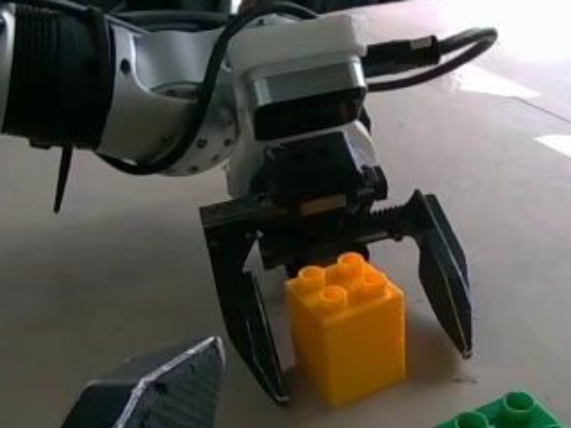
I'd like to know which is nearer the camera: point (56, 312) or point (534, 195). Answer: point (56, 312)
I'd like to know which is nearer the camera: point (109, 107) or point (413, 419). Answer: point (413, 419)
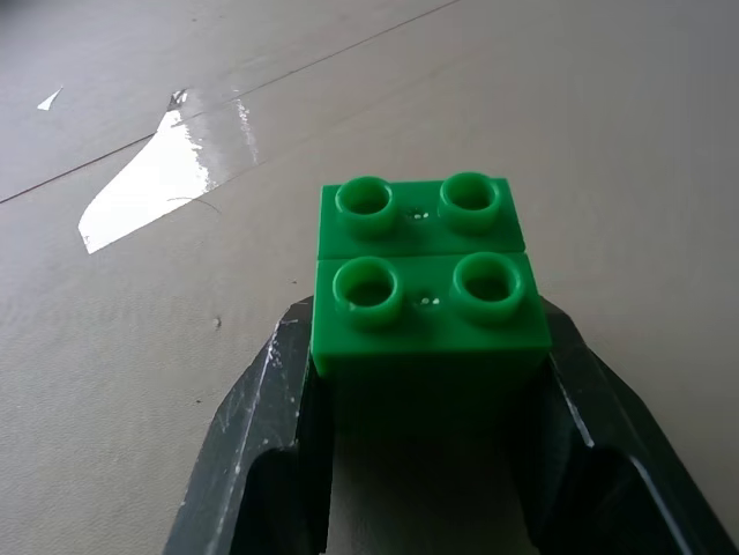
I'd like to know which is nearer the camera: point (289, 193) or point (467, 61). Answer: point (289, 193)
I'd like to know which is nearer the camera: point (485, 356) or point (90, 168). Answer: point (485, 356)
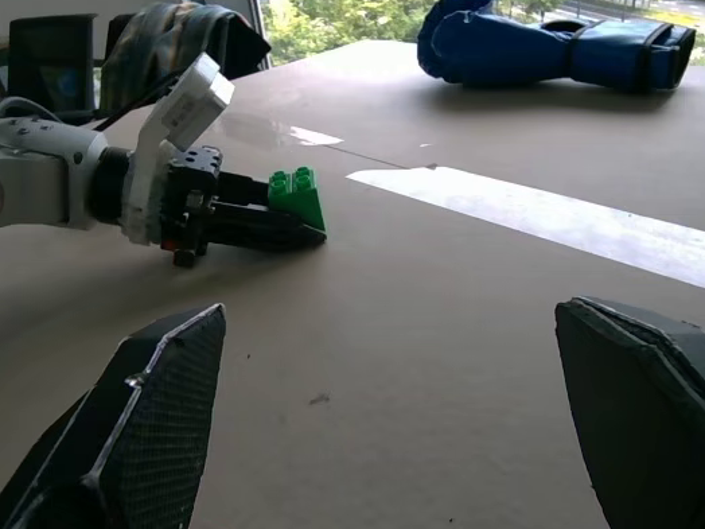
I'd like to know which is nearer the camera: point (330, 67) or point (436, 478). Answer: point (436, 478)
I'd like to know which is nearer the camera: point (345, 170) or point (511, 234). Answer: point (511, 234)
